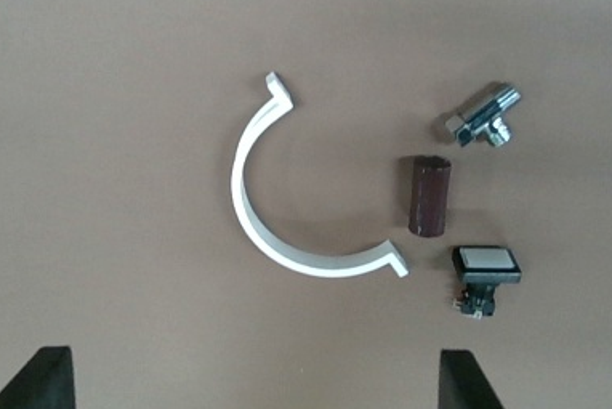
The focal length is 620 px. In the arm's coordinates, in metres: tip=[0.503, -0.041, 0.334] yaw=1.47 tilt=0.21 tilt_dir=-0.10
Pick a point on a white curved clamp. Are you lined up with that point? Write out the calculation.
White curved clamp: at (330, 267)
Spot straight below the gripper: (280, 105)
Gap right in the picture ≈ 0.038 m
Gap up in the picture ≈ -0.141 m
Picture right, in the arm's axes = (cos(yaw), sin(yaw)) = (cos(1.47), sin(1.47)) = (0.101, 0.995)
Picture up, in the arm's axes = (-sin(yaw), cos(yaw)) = (-0.995, 0.101)
Move = gap right * picture right + gap up * picture up = 0.038 * (0.101, 0.995) + (-0.141) * (-0.995, 0.101) = (0.144, 0.024) m
Target = tip + move = (0.503, -0.041) + (0.144, 0.024) = (0.647, -0.017) m
Length of the move = sqrt(0.144^2 + 0.024^2) = 0.146 m
Lined up (within 0.02 m)? 0.146 >= 0.02, so no
